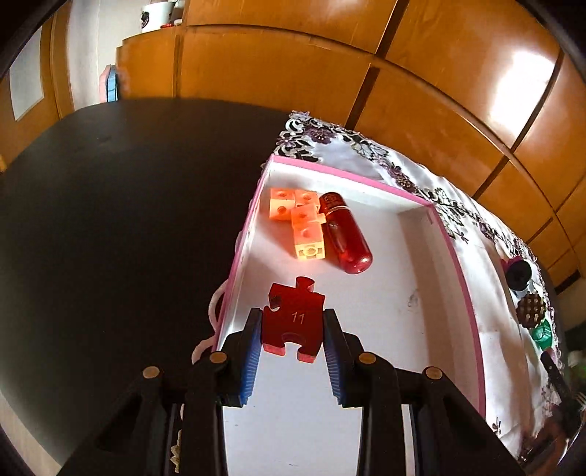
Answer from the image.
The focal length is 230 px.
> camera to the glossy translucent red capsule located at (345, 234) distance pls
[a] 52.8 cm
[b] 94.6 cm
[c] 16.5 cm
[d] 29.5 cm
[c] 16.5 cm
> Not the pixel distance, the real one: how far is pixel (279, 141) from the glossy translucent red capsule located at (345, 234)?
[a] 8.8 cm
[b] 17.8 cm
[b] 17.8 cm
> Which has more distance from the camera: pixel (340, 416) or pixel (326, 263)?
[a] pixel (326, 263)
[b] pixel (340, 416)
[a] pixel (326, 263)
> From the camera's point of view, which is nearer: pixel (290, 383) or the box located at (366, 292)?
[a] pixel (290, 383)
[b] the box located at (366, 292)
[a] pixel (290, 383)
